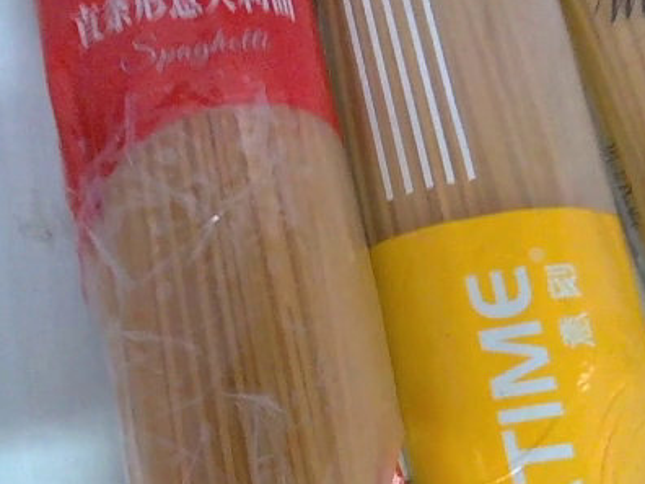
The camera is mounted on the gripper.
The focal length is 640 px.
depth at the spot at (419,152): 18cm
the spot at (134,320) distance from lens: 14cm
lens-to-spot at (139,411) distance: 13cm
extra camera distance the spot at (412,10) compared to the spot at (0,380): 4cm
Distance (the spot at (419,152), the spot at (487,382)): 6cm
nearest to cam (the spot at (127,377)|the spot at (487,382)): the spot at (127,377)
